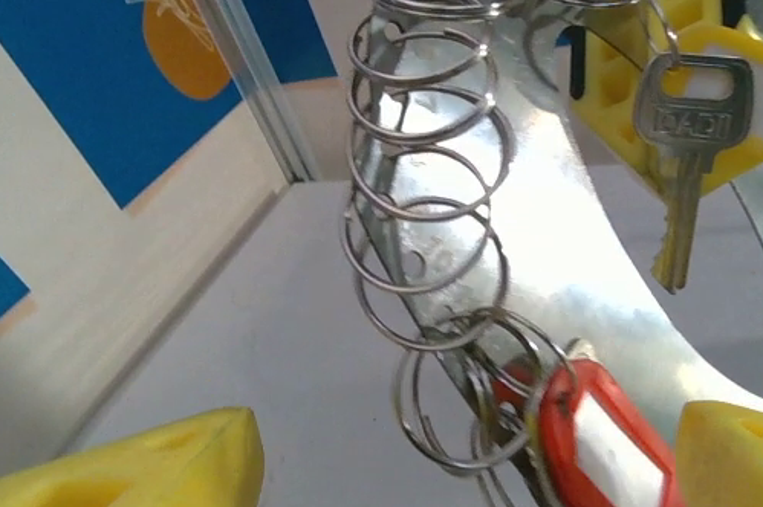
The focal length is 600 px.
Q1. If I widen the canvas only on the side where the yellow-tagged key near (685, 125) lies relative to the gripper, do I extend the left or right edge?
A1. right

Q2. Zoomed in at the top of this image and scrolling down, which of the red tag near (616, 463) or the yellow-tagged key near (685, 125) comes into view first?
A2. the yellow-tagged key

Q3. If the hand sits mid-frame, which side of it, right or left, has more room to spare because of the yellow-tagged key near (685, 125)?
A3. left

